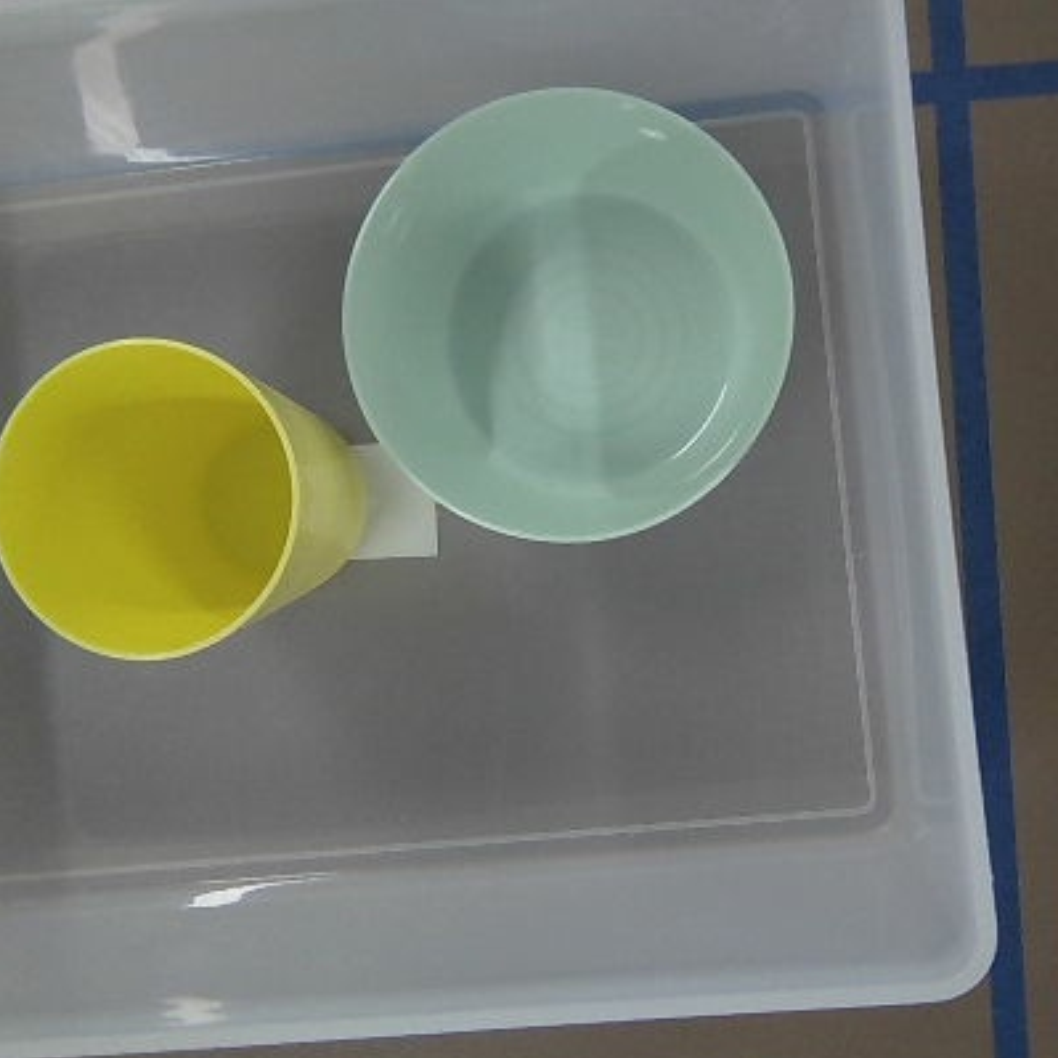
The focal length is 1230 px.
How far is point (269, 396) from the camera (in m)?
0.309
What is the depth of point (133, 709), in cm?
37.8
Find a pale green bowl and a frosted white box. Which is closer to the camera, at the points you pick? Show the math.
Pale green bowl: at (566, 314), depth ≈ 36.5 cm
Frosted white box: at (942, 534), depth ≈ 27.0 cm
Compare the depths: 27.0 < 36.5
Closer: frosted white box
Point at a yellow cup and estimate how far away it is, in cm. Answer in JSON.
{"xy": [149, 502], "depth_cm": 34.9}
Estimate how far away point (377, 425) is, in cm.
32.9
